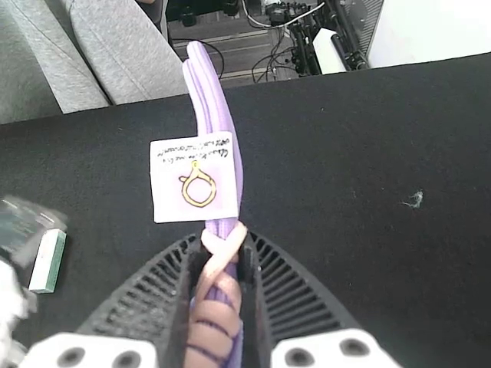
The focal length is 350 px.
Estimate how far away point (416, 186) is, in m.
0.338
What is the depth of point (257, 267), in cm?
11.3
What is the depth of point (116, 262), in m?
0.342
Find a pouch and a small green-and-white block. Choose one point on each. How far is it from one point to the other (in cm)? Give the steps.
Pouch: at (209, 92), depth ≈ 13.8 cm
Small green-and-white block: at (47, 261), depth ≈ 33.6 cm
Offset across the image ≈ 20.8 cm
Depth offset = 33.6 - 13.8 = 19.8 cm
Straight-line distance = √(offset across the image² + depth offset²) = √(20.8² + 19.8²) = 28.7 cm
